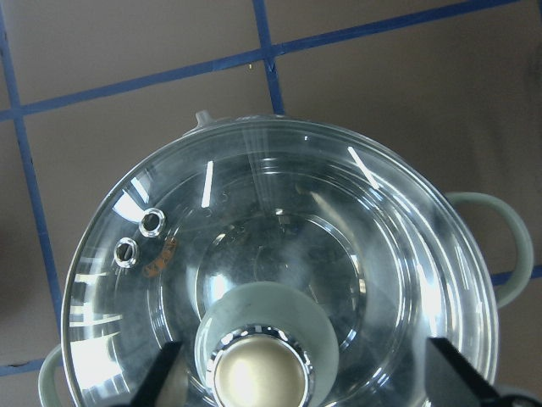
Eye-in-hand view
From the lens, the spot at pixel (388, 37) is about 0.340 m away.
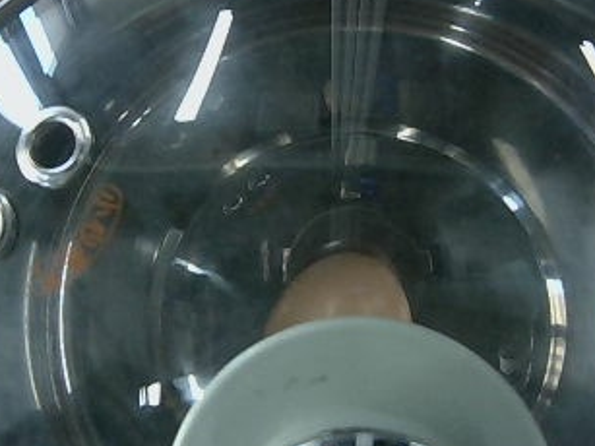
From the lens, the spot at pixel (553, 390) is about 0.272 m away.
